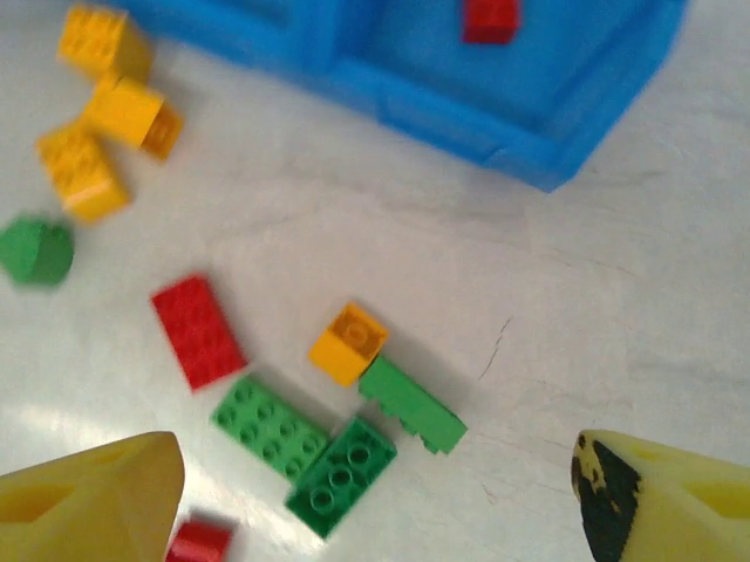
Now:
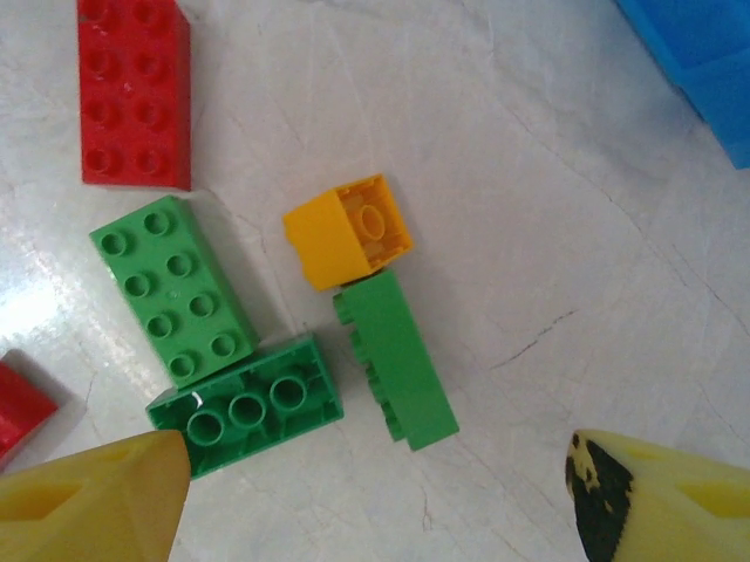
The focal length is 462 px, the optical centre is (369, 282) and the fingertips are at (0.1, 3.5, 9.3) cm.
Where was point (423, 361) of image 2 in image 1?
[428, 398]
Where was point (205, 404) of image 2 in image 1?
[315, 485]
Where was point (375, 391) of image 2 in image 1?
[409, 431]
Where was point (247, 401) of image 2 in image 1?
[338, 472]
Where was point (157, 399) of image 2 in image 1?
[287, 495]
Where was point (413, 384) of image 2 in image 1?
[428, 415]
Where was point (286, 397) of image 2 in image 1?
[359, 459]
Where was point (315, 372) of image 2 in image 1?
[369, 436]
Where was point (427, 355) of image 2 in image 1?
[428, 393]
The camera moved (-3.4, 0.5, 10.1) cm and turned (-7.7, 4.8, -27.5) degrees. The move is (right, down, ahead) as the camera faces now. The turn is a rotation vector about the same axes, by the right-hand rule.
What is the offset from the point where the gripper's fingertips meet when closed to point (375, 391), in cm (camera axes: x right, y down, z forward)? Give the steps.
Match in image 1: (409, 431)
Lens distortion: small
Corrected for the turn = (409, 431) rotated by (7.7, -4.8, 27.5) degrees = (314, 360)
Shift in x = 314 - 375 = -61 px
Pixels from centre = 314 - 369 = -55 px
Depth = (focal length * move right - pixels from centre * move ahead) / shift = (462 * (-3.4) - (-55) * 10.1) / (-61) = (-1570.8 - (-555.5)) / (-61) = -1015.3 / (-61) = 16.6 cm
Right of the camera = (x - centre x) * depth / focal length = (375 - 369) * 16.6 / 462 = 0.2 cm
Down from the camera = (y - centre y) * depth / focal length = (391 - 282) * 16.6 / 462 = 3.9 cm
From the fingertips = (right, down, depth) - fingertips = (0.2, 3.9, 16.6) - (0.1, 3.5, 9.3) = (0.1, 0.4, 7.3) cm
Between the fingers? no
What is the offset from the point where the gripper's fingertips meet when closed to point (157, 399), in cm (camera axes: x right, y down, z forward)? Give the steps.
Match in image 1: (287, 495)
Lens distortion: small
Corrected for the turn = (287, 495) rotated by (7.7, -4.8, 27.5) degrees = (178, 362)
Shift in y = 362 - 399 = -37 px
Pixels from centre = 362 - 282 = 80 px
Depth = (focal length * move down - pixels from centre * move ahead) / shift = (462 * 0.5 - 80 * 10.1) / (-37) = (231 - 808) / (-37) = -577 / (-37) = 15.6 cm
Right of the camera = (x - centre x) * depth / focal length = (157 - 369) * 15.6 / 462 = -7.2 cm
Down from the camera = (y - centre y) * depth / focal length = (399 - 282) * 15.6 / 462 = 4.0 cm
From the fingertips = (right, down, depth) - fingertips = (-7.2, 4.0, 15.6) - (0.1, 3.5, 9.3) = (-7.3, 0.5, 6.3) cm
Between the fingers? no
